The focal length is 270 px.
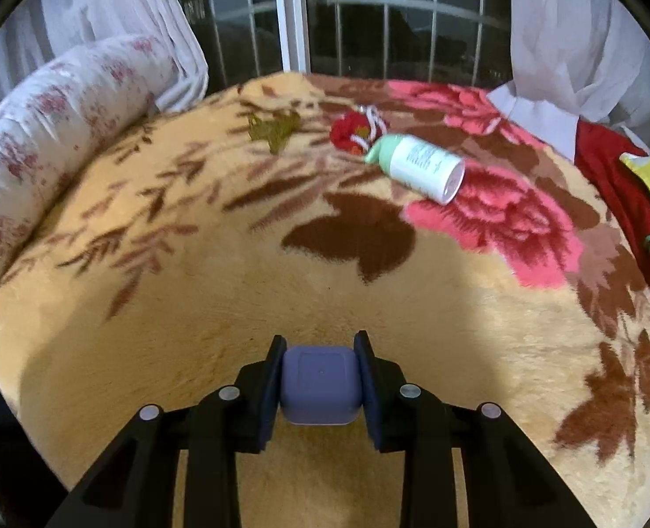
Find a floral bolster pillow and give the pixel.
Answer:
(55, 147)

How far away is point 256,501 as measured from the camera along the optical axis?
0.080 m

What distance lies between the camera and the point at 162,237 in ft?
0.728

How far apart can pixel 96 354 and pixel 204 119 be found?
16.74 inches

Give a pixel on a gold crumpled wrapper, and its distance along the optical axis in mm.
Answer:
(274, 131), 334 mm

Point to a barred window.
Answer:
(385, 19)

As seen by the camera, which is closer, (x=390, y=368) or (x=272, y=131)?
(x=390, y=368)

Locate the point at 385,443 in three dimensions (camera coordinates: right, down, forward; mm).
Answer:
(18, 51, 64)

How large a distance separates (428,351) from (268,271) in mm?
120

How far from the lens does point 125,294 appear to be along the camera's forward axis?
0.166 metres

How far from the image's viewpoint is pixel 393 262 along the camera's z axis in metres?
0.195

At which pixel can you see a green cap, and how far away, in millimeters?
(388,151), 228 millimeters

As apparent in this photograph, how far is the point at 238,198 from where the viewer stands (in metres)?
0.245

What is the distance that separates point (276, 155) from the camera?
28.7 centimetres

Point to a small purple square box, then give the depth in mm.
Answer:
(319, 385), 94 mm

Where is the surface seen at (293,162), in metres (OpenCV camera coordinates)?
(-0.033, -0.110, 0.276)

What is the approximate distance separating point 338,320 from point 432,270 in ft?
0.259

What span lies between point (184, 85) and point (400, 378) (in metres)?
0.698

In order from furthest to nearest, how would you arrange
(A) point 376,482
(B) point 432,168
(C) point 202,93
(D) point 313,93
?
(C) point 202,93
(D) point 313,93
(B) point 432,168
(A) point 376,482

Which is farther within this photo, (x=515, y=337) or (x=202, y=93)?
(x=202, y=93)

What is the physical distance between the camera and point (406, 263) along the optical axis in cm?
19.3

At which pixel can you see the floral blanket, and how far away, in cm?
(230, 279), 18.7 cm

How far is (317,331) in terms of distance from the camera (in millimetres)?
159
